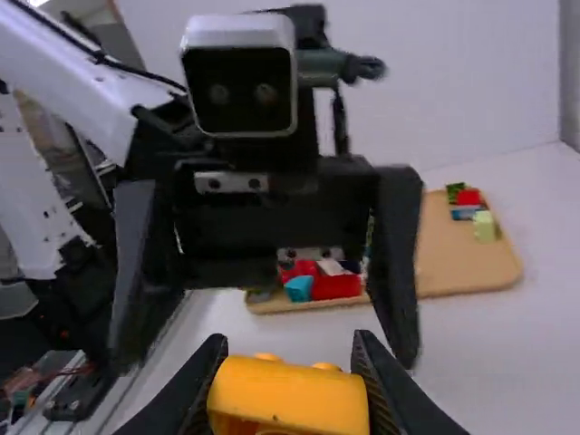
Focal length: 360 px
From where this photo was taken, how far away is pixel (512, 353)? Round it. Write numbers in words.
Thirty-five centimetres.

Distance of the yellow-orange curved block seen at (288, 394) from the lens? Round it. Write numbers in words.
Seven centimetres.

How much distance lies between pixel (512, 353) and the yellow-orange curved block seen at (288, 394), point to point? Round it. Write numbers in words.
Thirty-seven centimetres.

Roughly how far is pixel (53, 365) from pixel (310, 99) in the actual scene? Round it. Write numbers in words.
Fifty-eight centimetres.

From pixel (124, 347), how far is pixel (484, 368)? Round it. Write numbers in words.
Thirty-five centimetres.

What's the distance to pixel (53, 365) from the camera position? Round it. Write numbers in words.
Fifty-two centimetres.

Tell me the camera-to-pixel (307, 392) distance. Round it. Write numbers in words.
Seven centimetres.

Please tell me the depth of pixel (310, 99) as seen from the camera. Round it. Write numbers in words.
Sixteen centimetres.

